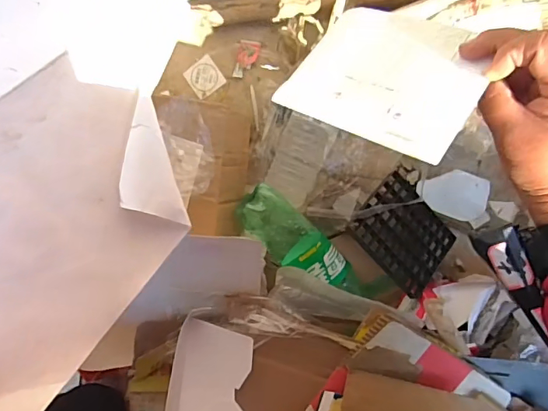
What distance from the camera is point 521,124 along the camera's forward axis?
0.31m

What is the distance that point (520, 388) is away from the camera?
586 mm

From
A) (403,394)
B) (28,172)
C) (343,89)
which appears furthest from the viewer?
(403,394)

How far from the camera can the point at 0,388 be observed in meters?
0.29

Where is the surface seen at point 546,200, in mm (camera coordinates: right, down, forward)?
(187, -4, 323)

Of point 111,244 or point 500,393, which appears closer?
point 111,244

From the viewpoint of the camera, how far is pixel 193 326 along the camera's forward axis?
0.54 metres

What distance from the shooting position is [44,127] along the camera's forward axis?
1.007ft

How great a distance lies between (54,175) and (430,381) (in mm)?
477

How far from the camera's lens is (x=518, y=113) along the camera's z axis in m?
0.31

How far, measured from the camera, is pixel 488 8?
0.54m

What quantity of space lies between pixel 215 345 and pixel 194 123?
252mm

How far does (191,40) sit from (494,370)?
0.58 metres

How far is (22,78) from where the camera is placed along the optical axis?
0.30 m

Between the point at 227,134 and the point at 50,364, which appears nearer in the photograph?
the point at 50,364

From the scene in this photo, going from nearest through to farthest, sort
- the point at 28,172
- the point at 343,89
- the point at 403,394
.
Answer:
the point at 28,172, the point at 343,89, the point at 403,394

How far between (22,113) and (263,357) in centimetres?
39.2

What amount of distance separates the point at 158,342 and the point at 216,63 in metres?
0.39

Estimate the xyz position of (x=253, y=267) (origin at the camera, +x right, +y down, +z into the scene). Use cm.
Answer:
(-2.4, 7.6, 58.3)

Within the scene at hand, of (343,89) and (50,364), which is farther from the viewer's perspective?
(343,89)

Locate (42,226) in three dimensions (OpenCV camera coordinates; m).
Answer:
(-0.144, 0.013, 0.305)

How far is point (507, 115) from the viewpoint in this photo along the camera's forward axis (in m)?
0.32

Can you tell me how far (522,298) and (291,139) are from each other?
0.36 meters
